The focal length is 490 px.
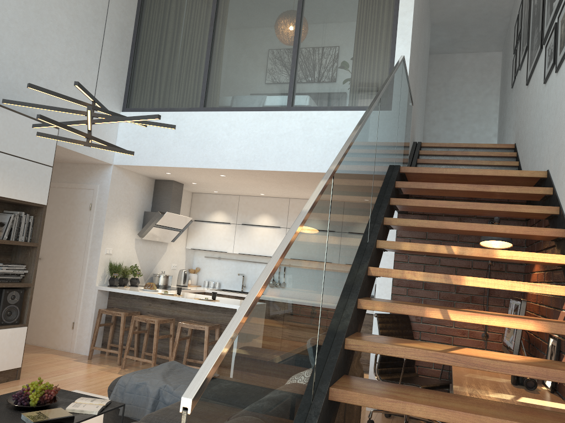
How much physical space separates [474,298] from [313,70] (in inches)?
119

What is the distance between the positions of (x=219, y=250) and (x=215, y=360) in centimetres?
690

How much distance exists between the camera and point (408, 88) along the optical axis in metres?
4.70

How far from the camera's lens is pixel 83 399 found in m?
3.13

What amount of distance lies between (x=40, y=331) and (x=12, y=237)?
2.15m

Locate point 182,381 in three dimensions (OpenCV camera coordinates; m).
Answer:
(-0.73, 1.25, 3.57)

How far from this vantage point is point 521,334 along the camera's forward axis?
3.61 metres

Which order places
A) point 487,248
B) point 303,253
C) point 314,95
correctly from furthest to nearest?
point 314,95 > point 487,248 > point 303,253

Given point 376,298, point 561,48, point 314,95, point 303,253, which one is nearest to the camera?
point 303,253

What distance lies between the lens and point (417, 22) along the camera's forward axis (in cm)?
585

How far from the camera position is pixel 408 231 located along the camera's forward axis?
499 centimetres

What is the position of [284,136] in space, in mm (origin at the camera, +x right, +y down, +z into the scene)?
(22, -857, 5567)

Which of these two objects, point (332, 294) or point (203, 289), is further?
point (203, 289)

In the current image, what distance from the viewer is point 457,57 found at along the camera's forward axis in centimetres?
913

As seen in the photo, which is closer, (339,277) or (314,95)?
(339,277)

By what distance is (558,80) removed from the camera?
3.57 metres

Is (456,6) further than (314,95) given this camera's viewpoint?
Yes

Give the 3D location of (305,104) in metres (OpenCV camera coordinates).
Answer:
(0.26, -1.22, 5.59)

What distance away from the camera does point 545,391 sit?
300cm

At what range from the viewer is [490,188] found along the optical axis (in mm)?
3581

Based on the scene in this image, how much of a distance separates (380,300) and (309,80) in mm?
3614

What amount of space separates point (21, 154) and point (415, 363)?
4245mm

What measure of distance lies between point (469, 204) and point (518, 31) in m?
4.12
